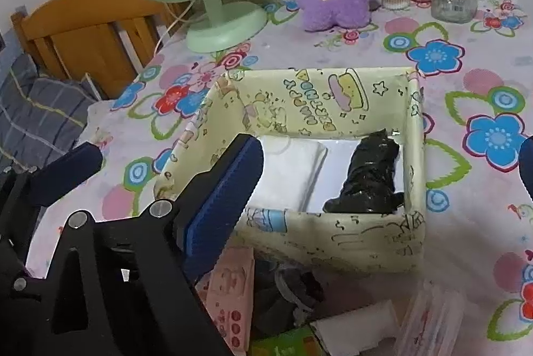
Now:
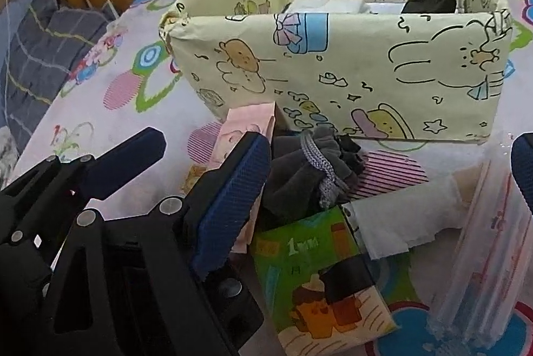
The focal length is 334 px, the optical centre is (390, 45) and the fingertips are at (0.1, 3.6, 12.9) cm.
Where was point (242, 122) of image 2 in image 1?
[230, 262]
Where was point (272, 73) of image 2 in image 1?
[249, 237]
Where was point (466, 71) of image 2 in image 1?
[391, 244]
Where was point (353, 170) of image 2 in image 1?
[316, 299]
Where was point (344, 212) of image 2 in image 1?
[312, 328]
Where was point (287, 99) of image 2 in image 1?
[262, 248]
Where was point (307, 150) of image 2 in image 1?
[280, 288]
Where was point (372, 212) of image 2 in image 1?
[331, 328]
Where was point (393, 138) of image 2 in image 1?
[346, 270]
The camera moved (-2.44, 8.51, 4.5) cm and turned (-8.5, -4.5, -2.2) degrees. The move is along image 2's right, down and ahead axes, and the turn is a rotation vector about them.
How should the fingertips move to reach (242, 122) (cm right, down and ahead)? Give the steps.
In image 1: (230, 262)
Lens distortion: too large to triangulate
Depth ≈ 18.4 cm
Right of the camera ≈ -8.9 cm
Down from the camera ≈ 4.6 cm
From the fingertips = (right, down, depth) − fingertips = (-8.9, 4.6, 18.4) − (0.1, 3.6, 12.9) = (-9.0, 1.0, 5.5) cm
Would closing now pinch that exact spot? no
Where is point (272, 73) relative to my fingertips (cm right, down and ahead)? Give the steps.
In image 1: (249, 237)
Lens distortion: too large to triangulate
Depth ≈ 16.8 cm
Right of the camera ≈ -6.2 cm
Down from the camera ≈ 1.5 cm
From the fingertips = (right, down, depth) − fingertips = (-6.2, 1.5, 16.8) − (0.1, 3.6, 12.9) = (-6.3, -2.1, 3.9) cm
Would closing now pinch that exact spot? no
